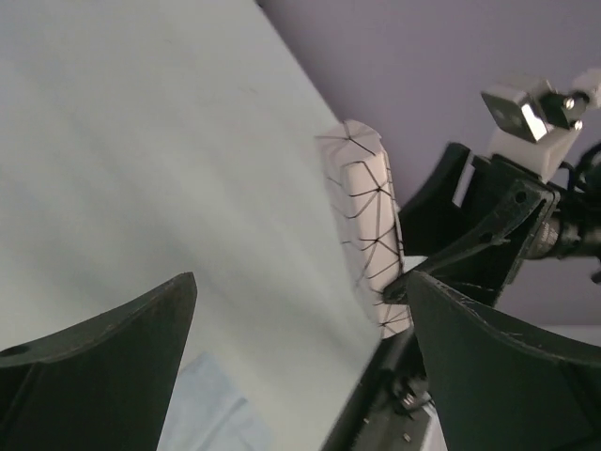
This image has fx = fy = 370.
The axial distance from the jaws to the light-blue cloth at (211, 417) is 1.2 cm.
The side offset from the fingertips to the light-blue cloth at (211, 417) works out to 9.8 cm left.
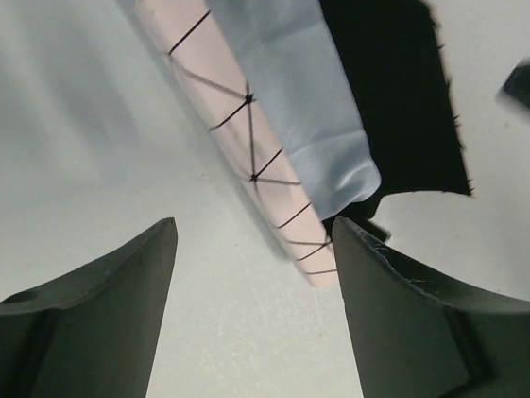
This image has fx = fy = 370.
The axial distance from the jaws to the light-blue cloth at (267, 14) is 8.1 cm.
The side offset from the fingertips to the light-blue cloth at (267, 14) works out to 0.7 cm right.
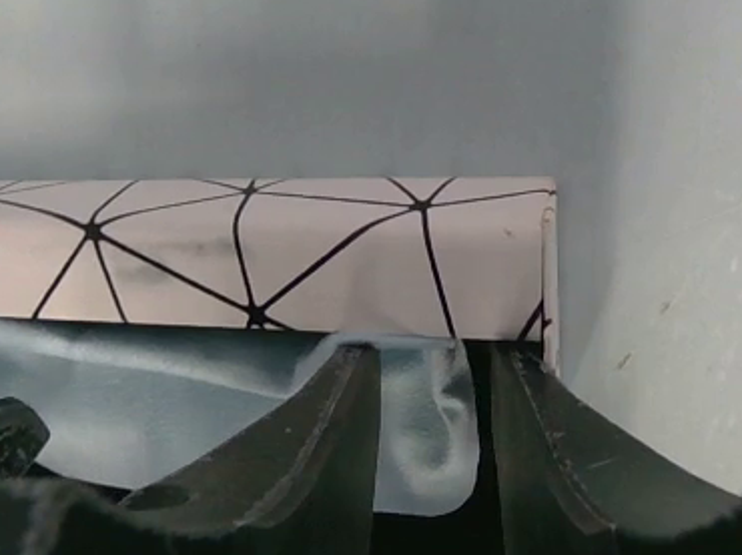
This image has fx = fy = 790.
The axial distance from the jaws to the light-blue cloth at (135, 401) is 0.6 cm.
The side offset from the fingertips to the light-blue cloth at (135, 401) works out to 6.8 cm left.
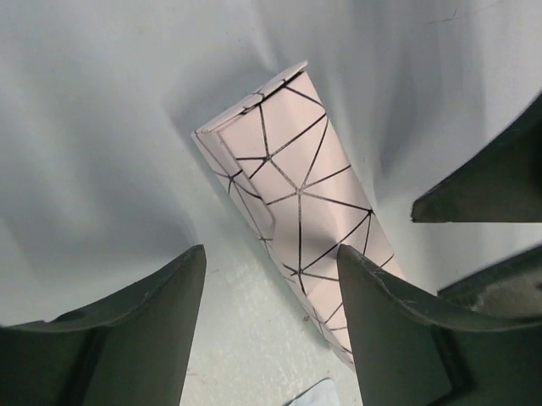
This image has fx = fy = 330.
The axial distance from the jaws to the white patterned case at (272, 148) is 2.0 cm.
